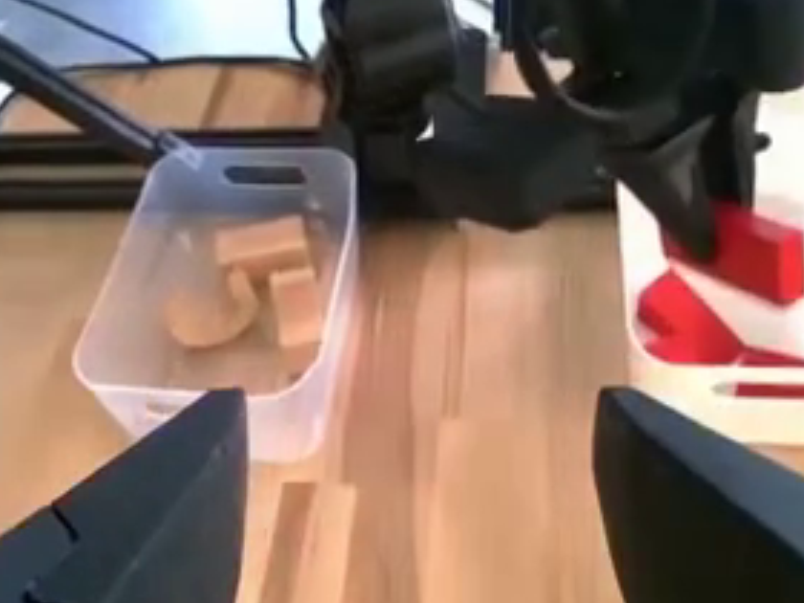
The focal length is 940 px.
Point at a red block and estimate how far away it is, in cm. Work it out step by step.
Pixel: (762, 265)
Edge pixels: (727, 283), (755, 217)
Size in pixels = √((755 - 727)² + (283 - 217)²) = 72 px
True size ≈ 2.8 cm
Distance = focal length · true size / size in pixels = 940 · 2.8 / 72 = 36.6 cm
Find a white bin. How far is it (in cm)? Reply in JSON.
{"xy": [231, 188], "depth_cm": 66.2}
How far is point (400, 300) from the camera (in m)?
0.629
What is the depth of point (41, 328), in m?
0.654
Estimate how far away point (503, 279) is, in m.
0.628
